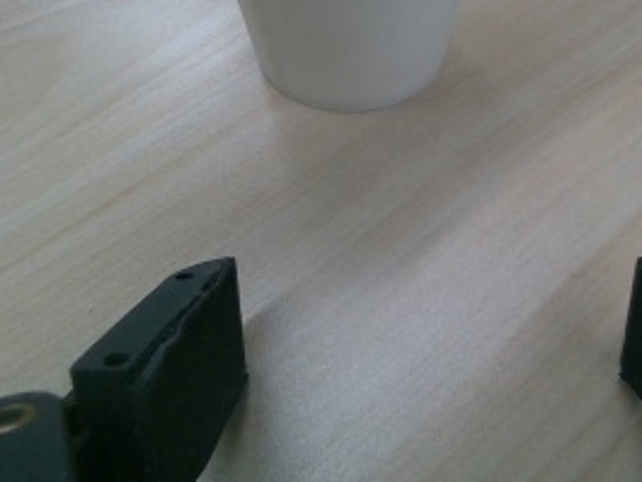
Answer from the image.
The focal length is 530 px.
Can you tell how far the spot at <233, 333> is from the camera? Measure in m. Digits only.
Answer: 0.091
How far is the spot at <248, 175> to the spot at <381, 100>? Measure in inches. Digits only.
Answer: 1.6
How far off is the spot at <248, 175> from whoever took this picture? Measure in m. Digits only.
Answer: 0.140
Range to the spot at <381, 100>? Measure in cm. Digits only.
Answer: 14.5
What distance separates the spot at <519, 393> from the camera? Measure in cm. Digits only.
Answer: 10.5
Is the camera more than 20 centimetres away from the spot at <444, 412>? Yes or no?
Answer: No
